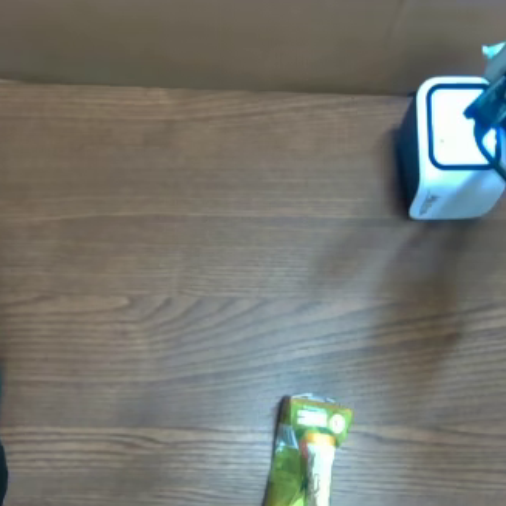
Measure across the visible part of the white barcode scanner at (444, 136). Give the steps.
Physical size ≈ 14.3 cm
Edge pixels: (434, 77), (458, 219)
Size in pixels = √((458 - 434)² + (219 - 77)²) = 144 px
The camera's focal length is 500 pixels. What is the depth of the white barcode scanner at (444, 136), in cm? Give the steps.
Depth = focal length · physical size / size in pixels = 500 · 14.3 / 144 = 49.7 cm
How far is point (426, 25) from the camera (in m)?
0.508
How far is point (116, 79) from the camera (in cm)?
58.6
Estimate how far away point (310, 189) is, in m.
0.540
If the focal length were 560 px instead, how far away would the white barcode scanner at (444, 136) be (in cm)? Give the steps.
Depth = focal length · physical size / size in pixels = 560 · 14.3 / 144 = 55.6 cm
